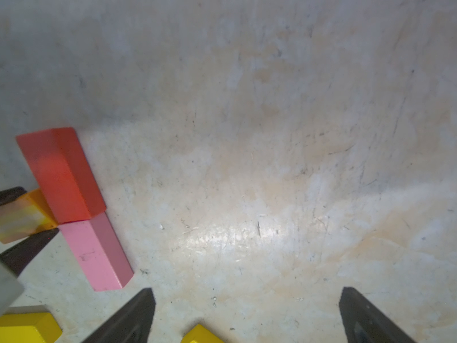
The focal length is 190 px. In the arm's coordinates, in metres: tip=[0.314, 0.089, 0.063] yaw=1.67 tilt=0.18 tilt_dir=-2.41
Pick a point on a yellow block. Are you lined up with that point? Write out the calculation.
Yellow block: at (28, 327)
Going straight down, the gripper lands at: (258, 230)
Gap right in the picture ≈ -0.217 m
Gap up in the picture ≈ -0.105 m
Picture right, in the arm's axes = (cos(yaw), sin(yaw)) = (cos(1.67), sin(1.67)) = (-0.099, 0.995)
Picture up, in the arm's axes = (-sin(yaw), cos(yaw)) = (-0.995, -0.099)
Move = gap right × picture right + gap up × picture up = -0.217 × (-0.099, 0.995) + (-0.105) × (-0.995, -0.099) = (0.126, -0.206) m
Goal = tip + move = (0.314, 0.089) + (0.126, -0.206) = (0.440, -0.117) m
Length of the move = √(0.126² + (-0.206)²) = 0.241 m
Lined up (within 0.02 m)? 0.241 ≥ 0.02, so no
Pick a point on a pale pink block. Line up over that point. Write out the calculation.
Pale pink block: at (91, 238)
Going straight down, the gripper lands at: (258, 230)
Gap right in the picture ≈ -0.122 m
Gap up in the picture ≈ -0.006 m
Picture right, in the arm's axes = (cos(yaw), sin(yaw)) = (cos(1.67), sin(1.67)) = (-0.099, 0.995)
Picture up, in the arm's axes = (-sin(yaw), cos(yaw)) = (-0.995, -0.099)
Move = gap right × picture right + gap up × picture up = -0.122 × (-0.099, 0.995) + (-0.006) × (-0.995, -0.099) = (0.018, -0.121) m
Goal = tip + move = (0.314, 0.089) + (0.018, -0.121) = (0.332, -0.032) m
Length of the move = √(0.018² + (-0.121)²) = 0.122 m
Already lined up (within 0.02 m)? 0.122 ≥ 0.02, so no
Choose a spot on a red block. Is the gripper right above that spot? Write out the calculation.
Red block: at (51, 148)
Going straight down, the gripper lands at: (258, 230)
Gap right in the picture ≈ -0.131 m
Gap up in the picture ≈ 0.057 m
Picture right, in the arm's axes = (cos(yaw), sin(yaw)) = (cos(1.67), sin(1.67)) = (-0.099, 0.995)
Picture up, in the arm's axes = (-sin(yaw), cos(yaw)) = (-0.995, -0.099)
Move = gap right × picture right + gap up × picture up = -0.131 × (-0.099, 0.995) + 0.057 × (-0.995, -0.099) = (-0.044, -0.136) m
Goal = tip + move = (0.314, 0.089) + (-0.044, -0.136) = (0.270, -0.047) m
Length of the move = √((-0.044)² + (-0.136)²) = 0.143 m
Lined up (within 0.02 m)? 0.143 ≥ 0.02, so no
